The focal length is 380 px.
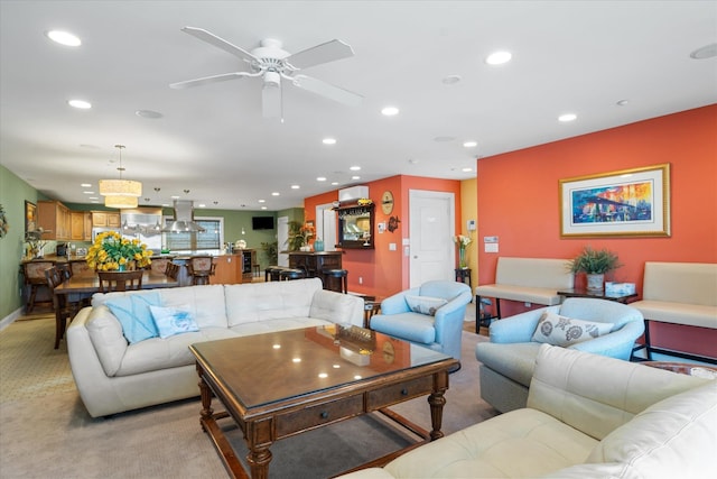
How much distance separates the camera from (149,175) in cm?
687

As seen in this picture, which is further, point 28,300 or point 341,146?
point 28,300

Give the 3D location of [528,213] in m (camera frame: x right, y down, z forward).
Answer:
(2.27, -0.34, 5.04)

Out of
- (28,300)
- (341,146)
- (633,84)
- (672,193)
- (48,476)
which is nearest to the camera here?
(48,476)

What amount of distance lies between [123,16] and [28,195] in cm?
769

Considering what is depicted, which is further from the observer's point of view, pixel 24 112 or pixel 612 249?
pixel 612 249

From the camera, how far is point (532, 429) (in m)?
1.60

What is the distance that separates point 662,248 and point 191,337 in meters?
4.59

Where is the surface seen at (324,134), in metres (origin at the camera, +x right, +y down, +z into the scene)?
(-0.40, -1.22, 4.37)

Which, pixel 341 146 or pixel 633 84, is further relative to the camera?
pixel 341 146

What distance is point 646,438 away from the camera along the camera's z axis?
2.89ft

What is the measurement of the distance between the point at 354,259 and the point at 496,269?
3.60 m

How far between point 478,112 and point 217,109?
2463 millimetres

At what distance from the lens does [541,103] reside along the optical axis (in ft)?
11.2

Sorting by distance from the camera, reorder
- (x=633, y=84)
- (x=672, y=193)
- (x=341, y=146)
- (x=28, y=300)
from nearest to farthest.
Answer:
(x=633, y=84), (x=672, y=193), (x=341, y=146), (x=28, y=300)

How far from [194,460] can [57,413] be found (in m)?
1.39

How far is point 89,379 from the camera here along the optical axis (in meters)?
2.55

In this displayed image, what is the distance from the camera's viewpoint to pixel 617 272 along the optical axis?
4.22 metres

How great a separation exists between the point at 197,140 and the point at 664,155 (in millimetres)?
5085

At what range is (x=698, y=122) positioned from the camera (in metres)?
3.59

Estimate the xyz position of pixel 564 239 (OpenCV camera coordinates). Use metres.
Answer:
(2.54, 0.00, 4.66)

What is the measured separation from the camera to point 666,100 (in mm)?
3381

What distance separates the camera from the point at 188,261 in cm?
737
